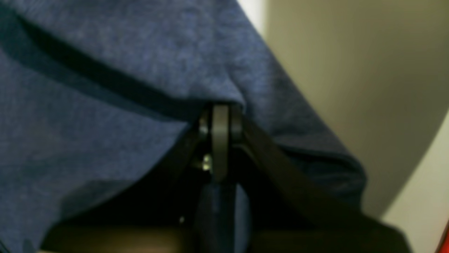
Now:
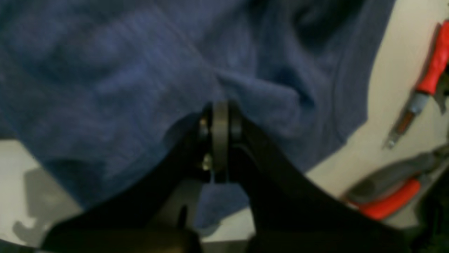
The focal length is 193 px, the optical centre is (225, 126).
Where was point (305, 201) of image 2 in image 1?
on the gripper
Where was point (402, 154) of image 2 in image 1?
out of view
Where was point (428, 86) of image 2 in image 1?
out of view
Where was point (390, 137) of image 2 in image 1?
out of view
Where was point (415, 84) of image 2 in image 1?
out of view
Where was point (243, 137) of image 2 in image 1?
on the gripper
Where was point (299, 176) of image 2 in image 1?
on the gripper
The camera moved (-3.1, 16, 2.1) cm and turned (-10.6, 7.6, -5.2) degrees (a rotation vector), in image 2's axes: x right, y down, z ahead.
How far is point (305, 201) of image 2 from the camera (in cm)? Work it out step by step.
Match in image 1: it moves with the camera, so can't triangulate
Depth ~ 5.3 cm
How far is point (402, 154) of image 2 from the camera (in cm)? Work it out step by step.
Match in image 1: out of view, so can't triangulate
Depth ~ 20.8 cm
